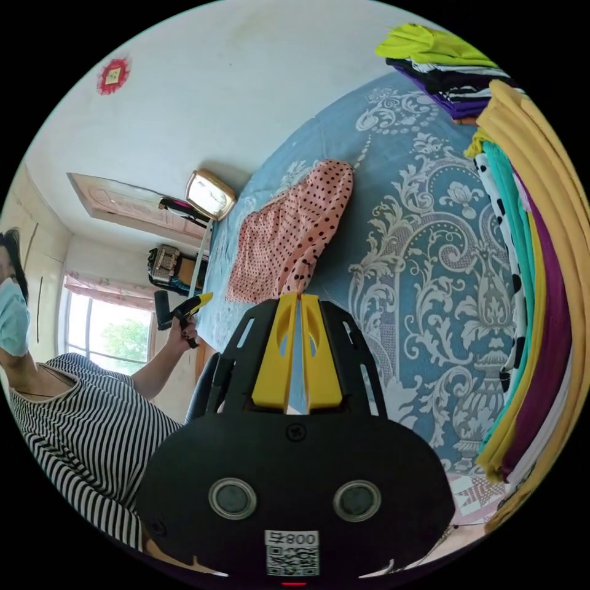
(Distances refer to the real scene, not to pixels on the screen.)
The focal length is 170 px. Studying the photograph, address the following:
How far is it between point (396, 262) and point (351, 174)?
234 millimetres

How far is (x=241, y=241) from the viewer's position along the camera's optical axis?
711mm

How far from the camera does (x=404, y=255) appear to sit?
217mm

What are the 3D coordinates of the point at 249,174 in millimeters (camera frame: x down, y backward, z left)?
(-861, -977, 336)

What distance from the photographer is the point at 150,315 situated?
2833mm

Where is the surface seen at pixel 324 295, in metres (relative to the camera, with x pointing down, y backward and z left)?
(-0.008, -0.324, -0.051)

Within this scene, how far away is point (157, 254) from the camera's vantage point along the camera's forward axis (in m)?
2.201

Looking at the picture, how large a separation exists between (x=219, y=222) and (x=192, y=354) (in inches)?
120.21

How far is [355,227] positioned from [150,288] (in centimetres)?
395.7

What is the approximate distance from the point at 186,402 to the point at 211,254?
3580mm

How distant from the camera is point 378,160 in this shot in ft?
0.873

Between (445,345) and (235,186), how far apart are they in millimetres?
1450

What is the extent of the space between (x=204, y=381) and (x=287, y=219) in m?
0.728

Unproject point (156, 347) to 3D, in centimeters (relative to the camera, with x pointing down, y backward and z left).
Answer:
(100.8, -283.2, 300.4)

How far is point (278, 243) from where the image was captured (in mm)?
489

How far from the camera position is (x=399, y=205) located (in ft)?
0.753

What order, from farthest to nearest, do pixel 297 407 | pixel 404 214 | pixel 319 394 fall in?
pixel 297 407, pixel 404 214, pixel 319 394

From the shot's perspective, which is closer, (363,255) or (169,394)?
(363,255)

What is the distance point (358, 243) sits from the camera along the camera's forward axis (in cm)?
28.6

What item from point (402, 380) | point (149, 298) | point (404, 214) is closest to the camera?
point (402, 380)

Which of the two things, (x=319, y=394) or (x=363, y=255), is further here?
(x=363, y=255)

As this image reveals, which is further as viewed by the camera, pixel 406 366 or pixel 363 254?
pixel 363 254

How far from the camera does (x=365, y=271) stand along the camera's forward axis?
265mm
